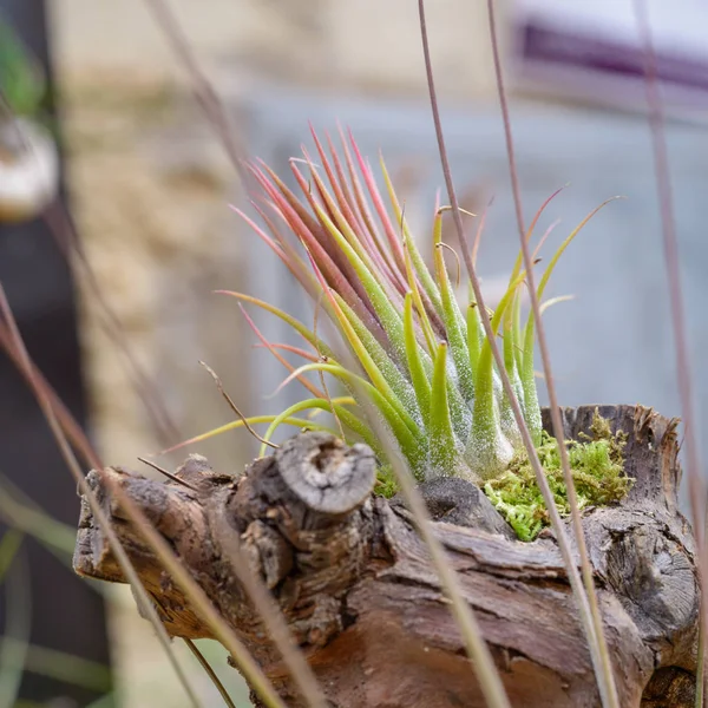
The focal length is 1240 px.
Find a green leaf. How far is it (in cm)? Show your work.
Pixel: (530, 334)
Edges: (535, 443), (605, 200)
Apparent size = sqrt((605 - 535)**2 + (443 - 200)**2) = 253 px
Actual size ~ 5.8 cm
Depth = focal length * actual size / apparent size = 1240 * 5.8 / 253 = 28.4 cm
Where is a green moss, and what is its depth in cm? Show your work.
Pixel: (585, 474)
Edges: (497, 509), (622, 451)
Apparent size = sqrt((622 - 497)**2 + (509 - 451)**2) = 138 px
Actual size ~ 3.1 cm
Depth = focal length * actual size / apparent size = 1240 * 3.1 / 138 = 27.9 cm
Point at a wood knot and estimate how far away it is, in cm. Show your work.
Pixel: (327, 471)
Edges: (275, 453), (373, 487)
Apparent size = sqrt((373 - 275)**2 + (487 - 453)**2) = 104 px
Actual size ~ 1.9 cm
Depth = focal length * actual size / apparent size = 1240 * 1.9 / 104 = 22.7 cm
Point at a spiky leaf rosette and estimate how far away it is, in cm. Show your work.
Pixel: (393, 322)
Edges: (262, 163), (499, 474)
Apparent size = sqrt((499 - 262)**2 + (474 - 163)**2) = 391 px
Actual size ~ 8.7 cm
Depth = focal length * actual size / apparent size = 1240 * 8.7 / 391 = 27.6 cm
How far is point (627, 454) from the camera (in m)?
0.29
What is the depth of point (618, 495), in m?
0.28
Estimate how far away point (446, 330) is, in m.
0.28
